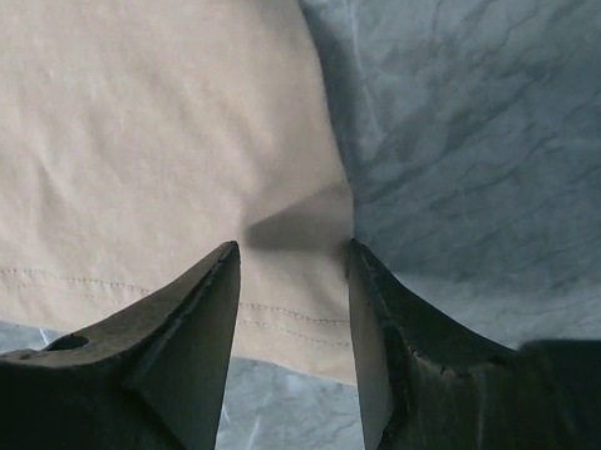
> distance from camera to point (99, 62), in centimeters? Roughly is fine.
14
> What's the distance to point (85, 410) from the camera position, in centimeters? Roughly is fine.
5
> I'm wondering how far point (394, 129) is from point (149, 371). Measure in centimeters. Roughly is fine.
9
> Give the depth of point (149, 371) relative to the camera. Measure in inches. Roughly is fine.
3
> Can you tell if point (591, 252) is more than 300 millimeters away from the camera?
no
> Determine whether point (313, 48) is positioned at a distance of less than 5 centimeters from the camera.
no
